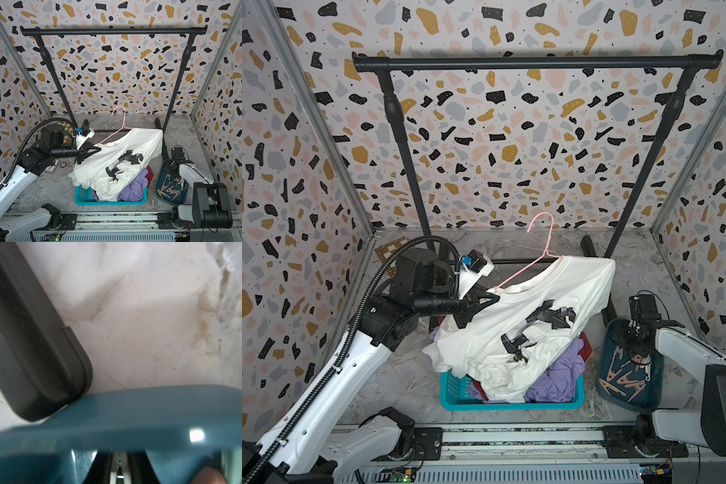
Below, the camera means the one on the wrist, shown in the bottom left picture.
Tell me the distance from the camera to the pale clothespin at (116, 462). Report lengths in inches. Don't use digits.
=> Three inches
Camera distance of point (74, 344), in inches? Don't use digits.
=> Four inches
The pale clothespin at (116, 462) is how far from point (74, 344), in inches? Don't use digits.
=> Three inches
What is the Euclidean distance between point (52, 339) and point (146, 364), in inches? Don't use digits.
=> Two inches
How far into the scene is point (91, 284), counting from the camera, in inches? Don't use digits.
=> Four inches
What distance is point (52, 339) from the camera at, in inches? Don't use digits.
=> Three inches
